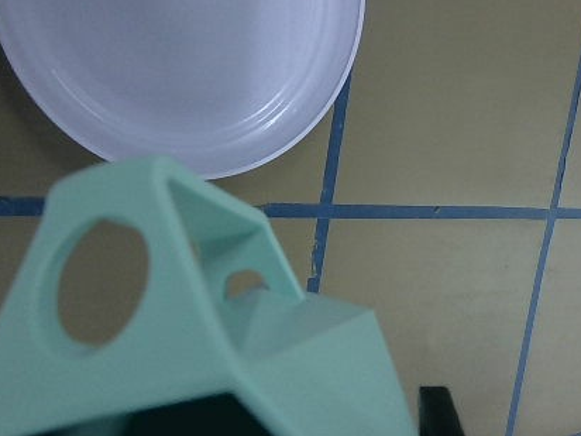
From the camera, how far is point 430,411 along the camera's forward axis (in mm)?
143

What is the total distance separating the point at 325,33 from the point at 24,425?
33.2 centimetres

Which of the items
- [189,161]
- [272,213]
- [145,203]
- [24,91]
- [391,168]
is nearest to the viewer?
[145,203]

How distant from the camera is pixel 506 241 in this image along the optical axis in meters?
0.539

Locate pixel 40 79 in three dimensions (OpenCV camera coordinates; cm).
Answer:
(-11.5, -6.4, 31.3)

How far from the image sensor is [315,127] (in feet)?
1.366

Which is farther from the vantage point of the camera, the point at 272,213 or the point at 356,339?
the point at 272,213

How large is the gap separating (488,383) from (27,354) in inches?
20.97

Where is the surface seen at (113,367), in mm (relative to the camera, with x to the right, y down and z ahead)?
(-23, 19, 88)

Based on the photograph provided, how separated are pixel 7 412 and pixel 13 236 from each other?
0.270 m

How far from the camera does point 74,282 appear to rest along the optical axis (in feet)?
1.199

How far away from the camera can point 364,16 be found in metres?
0.413

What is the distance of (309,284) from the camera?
0.445 metres

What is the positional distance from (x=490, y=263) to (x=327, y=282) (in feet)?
0.530

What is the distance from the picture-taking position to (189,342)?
0.086 m

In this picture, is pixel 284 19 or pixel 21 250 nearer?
pixel 21 250

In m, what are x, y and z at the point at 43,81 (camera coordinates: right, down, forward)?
(-0.114, -0.064, 0.314)

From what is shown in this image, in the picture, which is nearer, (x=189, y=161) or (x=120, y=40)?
(x=120, y=40)

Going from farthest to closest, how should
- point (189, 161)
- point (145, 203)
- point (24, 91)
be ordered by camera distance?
point (189, 161)
point (24, 91)
point (145, 203)

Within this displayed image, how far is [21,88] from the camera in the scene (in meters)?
0.328

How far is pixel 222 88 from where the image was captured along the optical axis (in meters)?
0.372

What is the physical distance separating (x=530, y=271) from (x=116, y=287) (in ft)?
1.185
